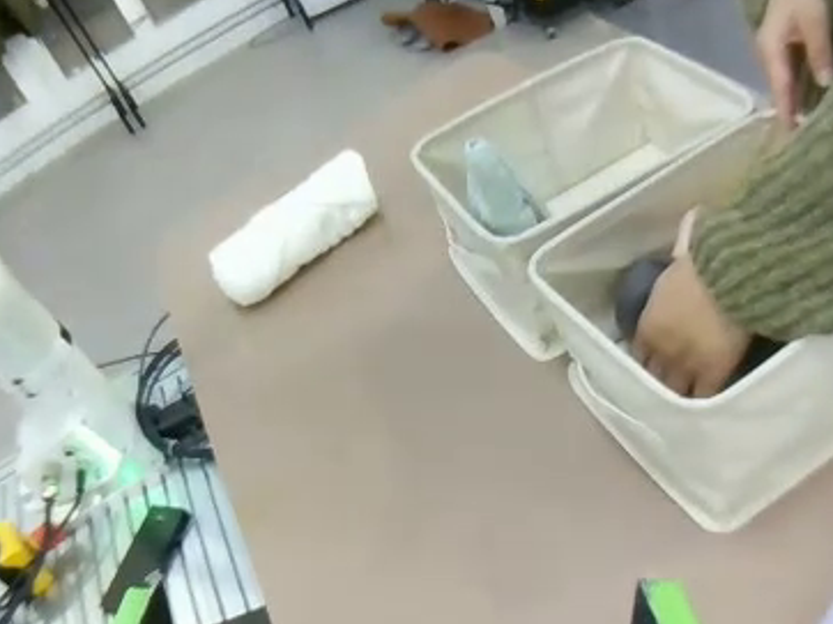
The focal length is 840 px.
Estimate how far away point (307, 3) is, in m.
4.013
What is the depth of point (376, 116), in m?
1.180
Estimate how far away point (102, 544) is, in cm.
101.9
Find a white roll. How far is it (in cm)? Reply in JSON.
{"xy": [334, 201], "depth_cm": 94.8}
